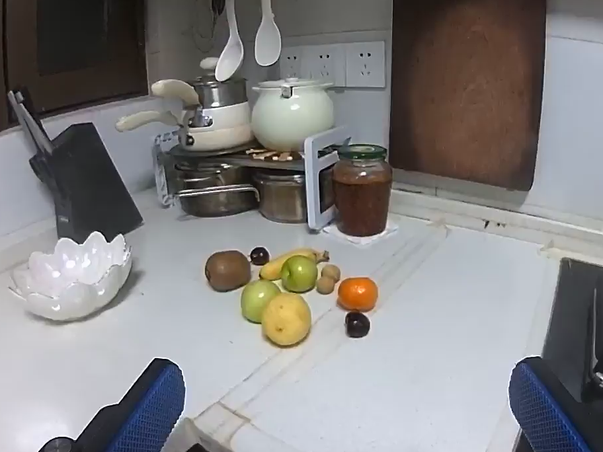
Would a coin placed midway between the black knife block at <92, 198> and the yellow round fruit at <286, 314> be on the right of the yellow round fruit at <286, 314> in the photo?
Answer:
no
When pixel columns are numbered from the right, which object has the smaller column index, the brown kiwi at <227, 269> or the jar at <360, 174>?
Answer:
the jar
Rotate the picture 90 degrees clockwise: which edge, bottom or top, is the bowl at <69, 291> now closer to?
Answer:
top
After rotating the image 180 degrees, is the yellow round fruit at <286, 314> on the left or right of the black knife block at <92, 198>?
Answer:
left
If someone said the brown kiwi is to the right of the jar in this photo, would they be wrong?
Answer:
yes
